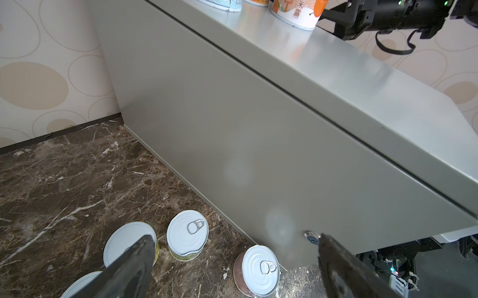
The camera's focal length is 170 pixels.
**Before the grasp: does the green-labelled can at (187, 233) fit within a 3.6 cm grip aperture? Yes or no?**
no

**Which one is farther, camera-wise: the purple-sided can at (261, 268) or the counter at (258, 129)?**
the purple-sided can

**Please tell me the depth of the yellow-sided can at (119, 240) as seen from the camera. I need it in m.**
0.276 m

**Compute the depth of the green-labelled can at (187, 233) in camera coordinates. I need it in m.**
0.310 m

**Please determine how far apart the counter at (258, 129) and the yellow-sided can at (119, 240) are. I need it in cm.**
28.4 cm

